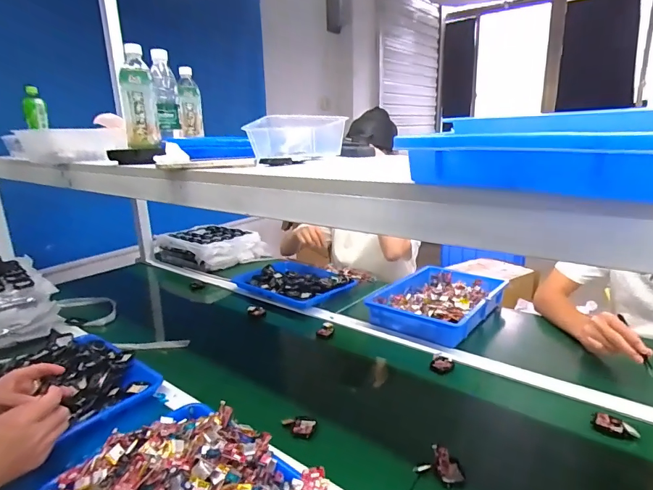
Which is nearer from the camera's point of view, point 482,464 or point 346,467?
point 482,464

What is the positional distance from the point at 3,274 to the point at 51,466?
53.2 centimetres

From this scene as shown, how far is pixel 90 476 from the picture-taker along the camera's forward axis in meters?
0.532

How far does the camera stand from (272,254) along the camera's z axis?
1558 millimetres

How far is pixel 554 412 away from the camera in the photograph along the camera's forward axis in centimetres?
68.1

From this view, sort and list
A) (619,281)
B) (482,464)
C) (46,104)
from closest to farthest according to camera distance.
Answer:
1. (482,464)
2. (619,281)
3. (46,104)

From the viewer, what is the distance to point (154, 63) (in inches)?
32.23

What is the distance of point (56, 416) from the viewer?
1.821 ft

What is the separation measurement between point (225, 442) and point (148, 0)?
1.437 meters

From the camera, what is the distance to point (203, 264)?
1.354 meters

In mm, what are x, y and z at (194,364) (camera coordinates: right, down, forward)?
(-284, 257, 886)

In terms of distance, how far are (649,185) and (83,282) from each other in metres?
1.352

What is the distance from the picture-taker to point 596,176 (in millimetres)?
268

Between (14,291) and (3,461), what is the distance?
52.2cm

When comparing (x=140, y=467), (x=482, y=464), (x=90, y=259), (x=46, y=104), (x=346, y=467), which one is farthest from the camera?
(x=90, y=259)

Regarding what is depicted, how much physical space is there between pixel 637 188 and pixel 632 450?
22.01 inches

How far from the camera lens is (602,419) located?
2.129 feet

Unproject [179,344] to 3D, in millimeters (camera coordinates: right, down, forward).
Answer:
(-327, 221, 914)

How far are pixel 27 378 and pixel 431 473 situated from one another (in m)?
0.599

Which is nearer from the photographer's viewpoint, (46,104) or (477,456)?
(477,456)

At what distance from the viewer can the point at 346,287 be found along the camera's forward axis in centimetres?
115.2

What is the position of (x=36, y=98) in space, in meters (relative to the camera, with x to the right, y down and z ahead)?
(-0.837, -0.424, 1.188)
